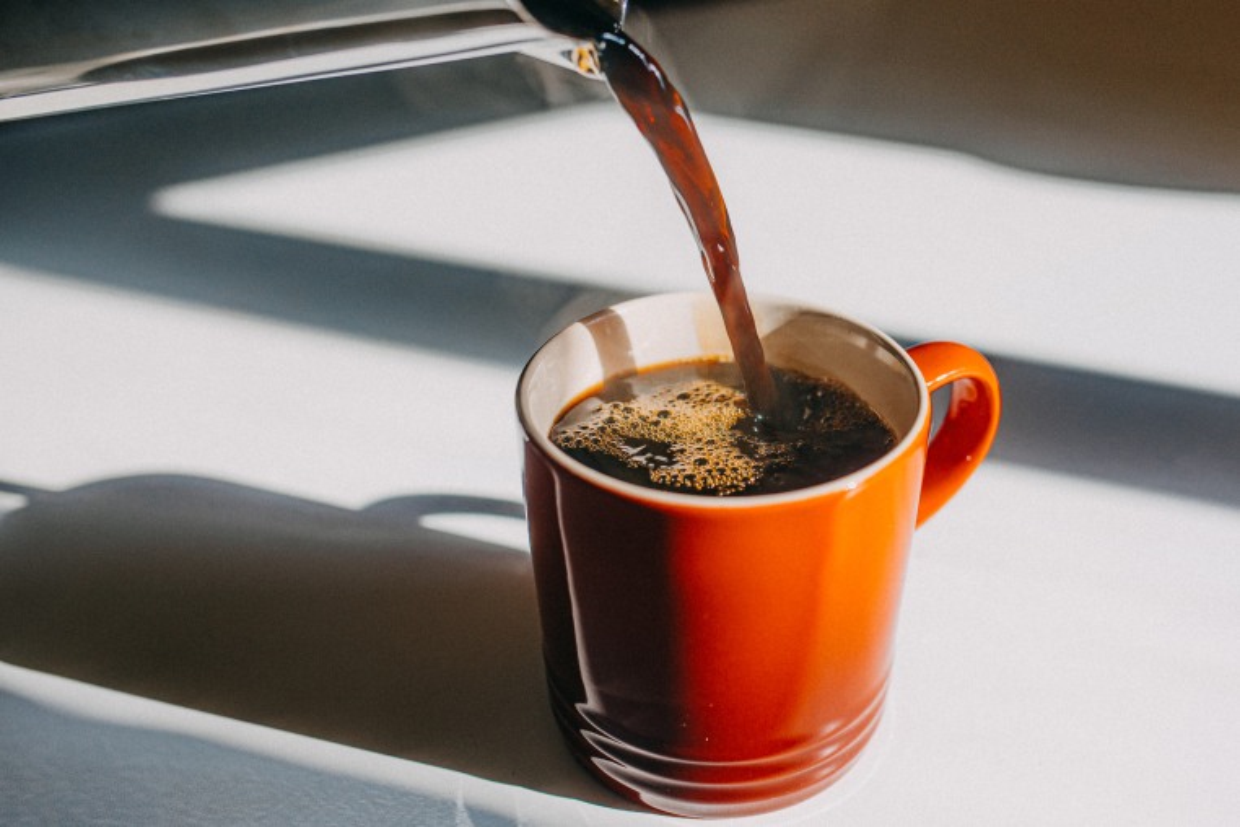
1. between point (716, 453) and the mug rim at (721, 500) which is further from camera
Point (716, 453) is more distant.
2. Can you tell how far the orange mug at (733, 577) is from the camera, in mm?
Around 364mm.
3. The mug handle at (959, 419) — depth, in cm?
Its depth is about 42.6cm.
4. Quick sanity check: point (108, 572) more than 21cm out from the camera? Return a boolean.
true
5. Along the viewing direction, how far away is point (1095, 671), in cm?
That's 43.3cm.
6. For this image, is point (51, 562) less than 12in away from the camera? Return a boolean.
false
